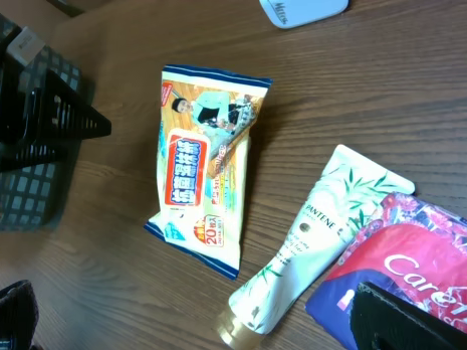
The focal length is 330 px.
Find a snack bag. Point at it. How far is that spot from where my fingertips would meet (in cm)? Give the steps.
Where the fingertips would meet: at (191, 299), depth ≈ 9.5 cm
Snack bag: at (211, 97), depth ≈ 34.3 cm
Ahead = object depth − fingertip depth = 34.3 − 9.5 = 24.8 cm
Right of the fingertips ≈ 2.1 cm
Down from the fingertips ≈ -12.2 cm
Total distance = √(ahead² + right² + down²) = √(24.8² + 2.1² + (-12.2)²) = 27.7 cm
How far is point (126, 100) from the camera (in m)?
0.60
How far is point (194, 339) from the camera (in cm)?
38.4
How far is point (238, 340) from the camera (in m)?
0.29
